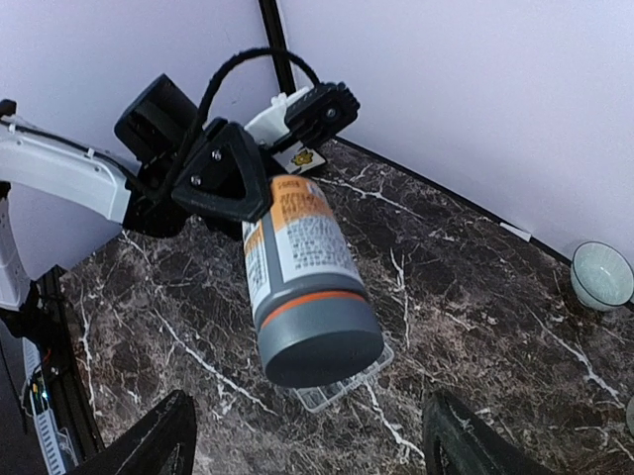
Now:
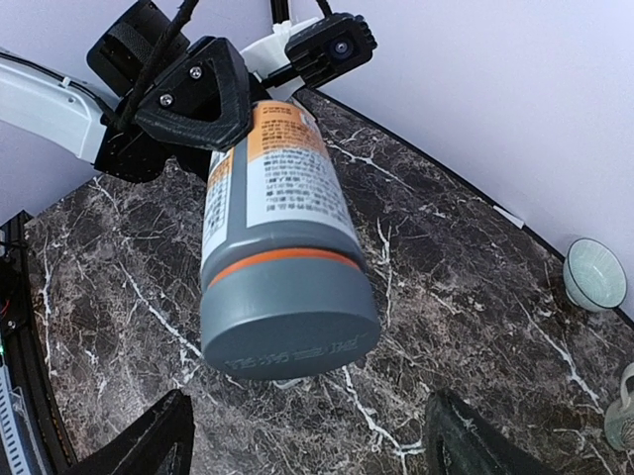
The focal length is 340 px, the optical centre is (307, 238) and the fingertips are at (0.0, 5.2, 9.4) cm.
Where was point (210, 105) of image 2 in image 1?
[232, 178]
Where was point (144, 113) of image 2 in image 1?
[179, 192]
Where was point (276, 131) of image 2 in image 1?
[291, 203]
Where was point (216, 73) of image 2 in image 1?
[235, 157]
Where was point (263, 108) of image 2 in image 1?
[277, 183]
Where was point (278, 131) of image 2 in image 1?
[293, 203]
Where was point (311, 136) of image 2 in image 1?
[317, 202]
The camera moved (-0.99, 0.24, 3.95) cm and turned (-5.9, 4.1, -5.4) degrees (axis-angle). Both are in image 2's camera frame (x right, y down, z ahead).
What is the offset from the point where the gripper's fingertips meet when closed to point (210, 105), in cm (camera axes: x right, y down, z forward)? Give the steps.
In image 1: (232, 178)
Lens distortion: too large to triangulate
Depth: about 17.1 cm
Right of the camera: about -5.3 cm
Down from the camera: about -7.3 cm
From the fingertips = (right, down, depth) - fingertips = (-5.3, -7.3, 17.1) - (0.0, 5.2, 9.4) = (-5.3, -12.5, 7.7) cm
Would the fingertips close on that exact spot? no
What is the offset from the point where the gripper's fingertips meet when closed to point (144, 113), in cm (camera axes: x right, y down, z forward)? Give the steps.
In image 1: (179, 192)
Lens distortion: too large to triangulate
Depth: about 15.6 cm
Right of the camera: about -8.6 cm
Down from the camera: about -6.6 cm
From the fingertips = (right, down, depth) - fingertips = (-8.6, -6.6, 15.6) - (0.0, 5.2, 9.4) = (-8.6, -11.8, 6.2) cm
Would the fingertips close on that exact spot? no
